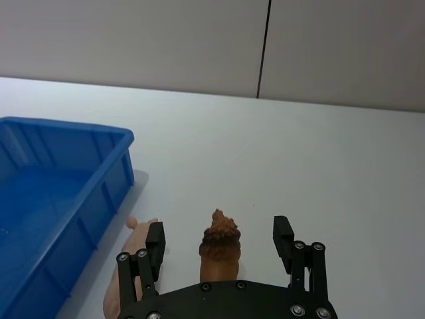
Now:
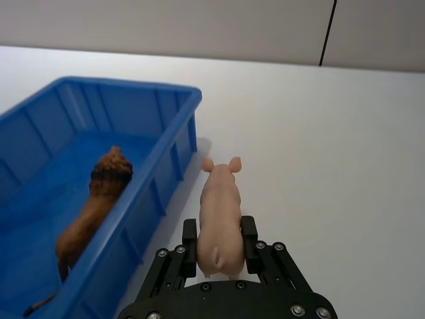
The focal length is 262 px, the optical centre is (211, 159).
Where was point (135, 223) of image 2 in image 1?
[60, 262]
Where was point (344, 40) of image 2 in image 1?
[275, 76]
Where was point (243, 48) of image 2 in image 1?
[188, 80]
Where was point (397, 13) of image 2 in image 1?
[314, 57]
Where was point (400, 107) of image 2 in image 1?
[317, 138]
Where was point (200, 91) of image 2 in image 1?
[132, 132]
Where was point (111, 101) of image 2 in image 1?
[51, 139]
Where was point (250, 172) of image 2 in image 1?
[180, 203]
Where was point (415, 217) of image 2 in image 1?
[312, 239]
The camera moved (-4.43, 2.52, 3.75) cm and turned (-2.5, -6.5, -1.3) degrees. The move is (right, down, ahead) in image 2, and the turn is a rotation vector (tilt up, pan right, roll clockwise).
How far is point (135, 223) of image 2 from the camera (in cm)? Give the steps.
In image 1: (60, 262)
Lens distortion: small
Without the rotation = (60, 262) rotated by (2.5, 6.5, 1.3) degrees = (97, 241)
Parallax in x = 97 - 135 = -38 px
Pixels from centre = 97 - 211 = -114 px
Depth = (focal length * move right - pixels from centre * move ahead) / parallax = (262 * (-4.43) - (-114) * 3.75) / (-38) = (-1160.66 - (-427.5)) / (-38) = -733.16 / (-38) = 19.3 cm
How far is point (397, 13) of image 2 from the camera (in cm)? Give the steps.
In image 1: (314, 57)
Lens distortion: small
Without the rotation = (314, 57) rotated by (2.5, 6.5, 1.3) degrees = (355, 40)
Parallax in x = 355 - 397 = -42 px
Pixels from centre = 355 - 211 = 144 px
Depth = (focal length * move right - pixels from centre * move ahead) / parallax = (262 * (-4.43) - 144 * 3.75) / (-42) = (-1160.66 - 540) / (-42) = -1700.66 / (-42) = 40.5 cm
